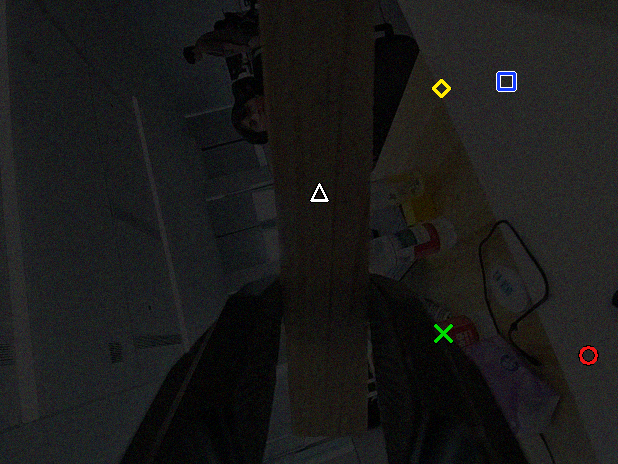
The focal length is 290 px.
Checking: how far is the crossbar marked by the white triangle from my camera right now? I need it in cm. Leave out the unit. 8
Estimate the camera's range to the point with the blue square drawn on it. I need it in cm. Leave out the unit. 34
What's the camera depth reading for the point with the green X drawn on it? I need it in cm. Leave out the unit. 7
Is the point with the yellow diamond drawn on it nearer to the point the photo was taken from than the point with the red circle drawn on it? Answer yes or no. No
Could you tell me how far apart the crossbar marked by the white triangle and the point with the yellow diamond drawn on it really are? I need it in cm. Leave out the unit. 48
